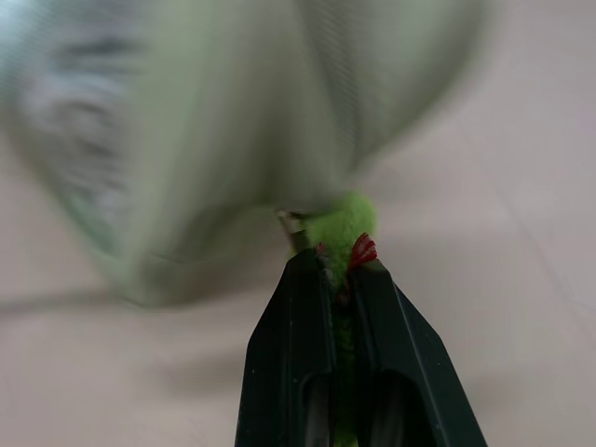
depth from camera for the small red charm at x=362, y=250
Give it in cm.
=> roughly 8.3cm
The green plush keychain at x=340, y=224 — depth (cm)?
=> roughly 8.3cm
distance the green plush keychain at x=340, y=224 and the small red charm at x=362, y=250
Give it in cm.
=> roughly 0.8cm
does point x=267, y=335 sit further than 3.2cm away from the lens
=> yes
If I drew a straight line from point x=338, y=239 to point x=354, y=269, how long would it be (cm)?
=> roughly 0.8cm
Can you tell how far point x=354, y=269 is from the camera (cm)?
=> roughly 7.9cm
